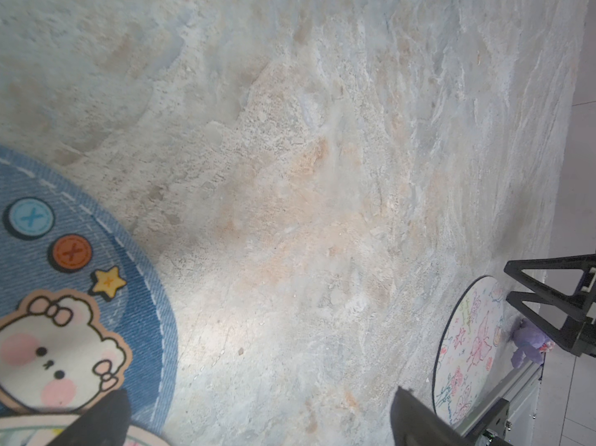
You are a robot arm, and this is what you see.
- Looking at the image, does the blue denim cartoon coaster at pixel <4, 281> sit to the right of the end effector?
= nope
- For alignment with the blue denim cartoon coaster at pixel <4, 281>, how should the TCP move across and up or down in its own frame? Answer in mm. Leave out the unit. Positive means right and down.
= [-92, -30]
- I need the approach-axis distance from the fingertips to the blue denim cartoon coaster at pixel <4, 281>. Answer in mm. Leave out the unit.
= 19
